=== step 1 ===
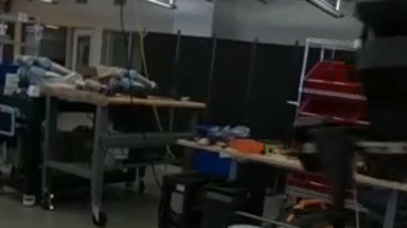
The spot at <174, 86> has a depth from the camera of 4.83 meters.
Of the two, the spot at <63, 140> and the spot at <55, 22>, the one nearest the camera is the spot at <63, 140>.
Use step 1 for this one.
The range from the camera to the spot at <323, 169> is 0.40 meters.
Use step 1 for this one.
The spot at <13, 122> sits 4.00 meters from the camera.
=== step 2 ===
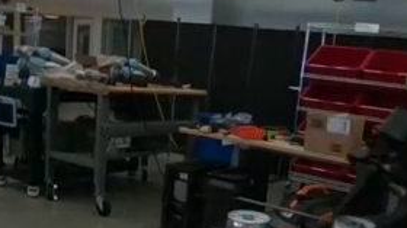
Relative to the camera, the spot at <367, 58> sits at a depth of 4.00 meters.
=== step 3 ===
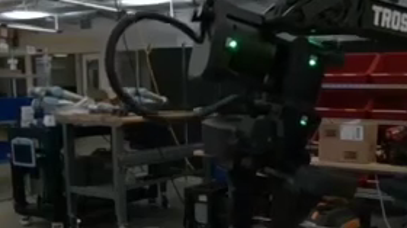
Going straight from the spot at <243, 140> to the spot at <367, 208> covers 3.01 meters.
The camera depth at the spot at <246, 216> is 0.46 meters.
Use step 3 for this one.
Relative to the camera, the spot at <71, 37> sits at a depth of 5.69 meters.
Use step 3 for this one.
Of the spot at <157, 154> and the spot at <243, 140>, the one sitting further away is the spot at <157, 154>.
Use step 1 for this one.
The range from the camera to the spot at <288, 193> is 3.41 meters.
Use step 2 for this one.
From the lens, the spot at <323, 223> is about 2.64 meters away.
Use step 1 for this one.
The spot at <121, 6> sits 5.52 meters from the camera.
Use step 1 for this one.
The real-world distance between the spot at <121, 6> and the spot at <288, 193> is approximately 3.13 meters.
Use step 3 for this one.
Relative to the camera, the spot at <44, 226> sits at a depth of 4.26 meters.
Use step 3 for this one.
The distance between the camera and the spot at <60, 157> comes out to 4.00 meters.
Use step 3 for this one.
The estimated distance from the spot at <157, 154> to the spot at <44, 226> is 1.30 meters.
